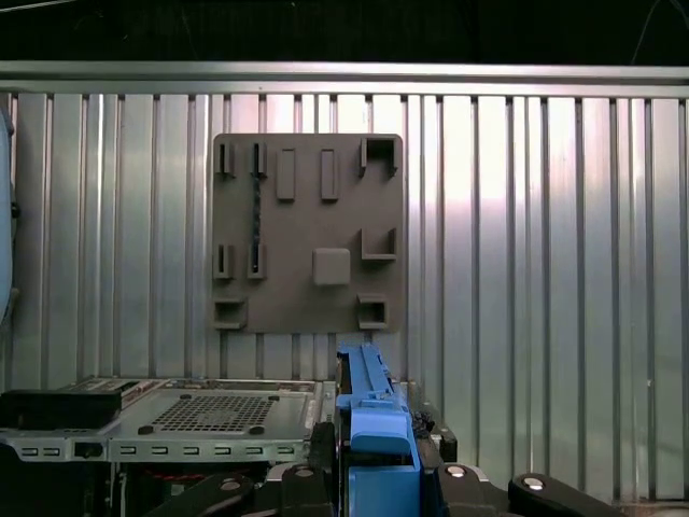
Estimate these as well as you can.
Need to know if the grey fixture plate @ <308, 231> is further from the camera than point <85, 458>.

yes

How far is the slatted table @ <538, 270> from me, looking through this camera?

~18.7 inches

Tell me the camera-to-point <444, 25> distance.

~51.0 inches

